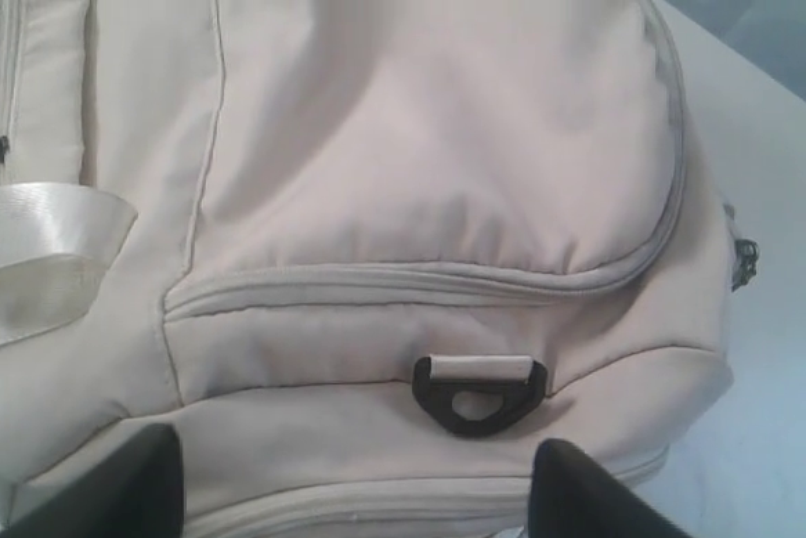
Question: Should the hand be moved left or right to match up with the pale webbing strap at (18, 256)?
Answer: left

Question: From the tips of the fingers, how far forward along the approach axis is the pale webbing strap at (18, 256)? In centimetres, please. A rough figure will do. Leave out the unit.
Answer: 18

